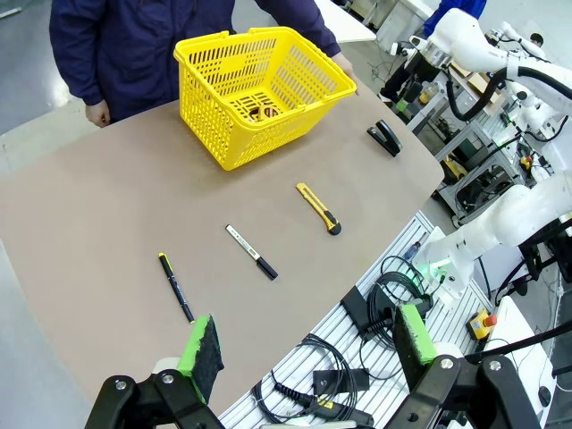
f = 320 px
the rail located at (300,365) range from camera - 27.2 inches
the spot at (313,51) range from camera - 28.4 inches
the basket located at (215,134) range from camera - 23.9 inches
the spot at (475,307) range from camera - 40.3 inches
